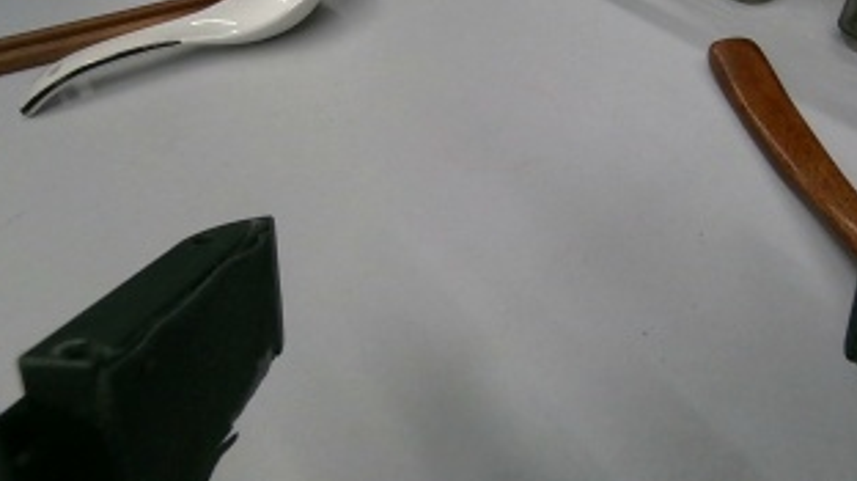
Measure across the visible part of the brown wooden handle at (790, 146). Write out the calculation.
Physical size ≈ 1.3 cm
Opposite edges: (772, 159), (811, 132)
Size in pixels = √((811 − 772)² + (159 − 132)²) = 47 px
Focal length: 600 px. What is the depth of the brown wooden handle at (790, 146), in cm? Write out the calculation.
Depth = focal length × physical size ÷ size in pixels = 600 × 1.3 ÷ 47 = 16.6 cm
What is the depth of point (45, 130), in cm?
22.3
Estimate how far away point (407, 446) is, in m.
0.131
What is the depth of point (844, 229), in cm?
14.4
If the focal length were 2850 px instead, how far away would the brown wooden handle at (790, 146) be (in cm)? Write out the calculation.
Depth = focal length × physical size ÷ size in pixels = 2850 × 1.3 ÷ 47 = 78.8 cm
